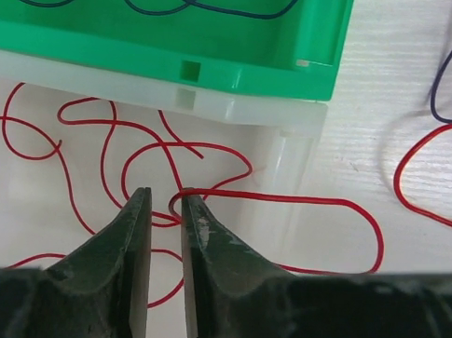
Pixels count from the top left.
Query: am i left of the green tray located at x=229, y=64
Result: yes
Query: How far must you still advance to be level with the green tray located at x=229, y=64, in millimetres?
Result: Roughly 27 millimetres.
